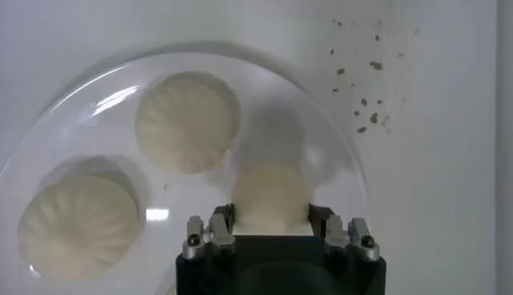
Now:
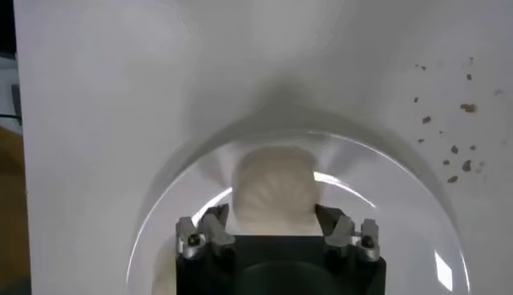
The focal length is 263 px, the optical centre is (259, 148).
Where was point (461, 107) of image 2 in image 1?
[370, 64]
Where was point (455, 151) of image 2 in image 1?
[364, 104]
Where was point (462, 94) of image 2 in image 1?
[371, 54]
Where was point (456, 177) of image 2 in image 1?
[365, 128]
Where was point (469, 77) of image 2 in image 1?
[377, 38]
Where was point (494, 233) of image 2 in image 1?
[395, 183]
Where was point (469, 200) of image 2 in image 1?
[375, 151]
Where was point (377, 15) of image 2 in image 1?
out of view
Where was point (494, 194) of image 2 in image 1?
[396, 146]
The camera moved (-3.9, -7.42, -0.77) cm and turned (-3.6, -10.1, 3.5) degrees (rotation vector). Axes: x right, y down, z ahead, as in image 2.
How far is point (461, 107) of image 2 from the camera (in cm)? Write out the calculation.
Match in image 1: (370, 64)
Lens distortion: small
Corrected for the turn = (370, 64) rotated by (3.6, 10.1, -3.5) degrees = (427, 27)
Shift in y = 27 - 107 = -80 px
Pixels from centre = 27 - 148 = -121 px
Depth = (focal length * move down - pixels from centre * move ahead) / shift = (263 * (-7.42) - (-121) * (-0.77)) / (-80) = (-1951.46 - 93.17) / (-80) = -2044.63 / (-80) = 25.6 cm
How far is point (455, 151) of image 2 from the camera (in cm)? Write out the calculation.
Match in image 1: (364, 104)
Lens distortion: small
Corrected for the turn = (364, 104) rotated by (3.6, 10.1, -3.5) degrees = (421, 73)
Shift in y = 73 - 151 = -78 px
Pixels from centre = 73 - 148 = -75 px
Depth = (focal length * move down - pixels from centre * move ahead) / shift = (263 * (-7.42) - (-75) * (-0.77)) / (-78) = (-1951.46 - 57.75) / (-78) = -2009.21 / (-78) = 25.8 cm
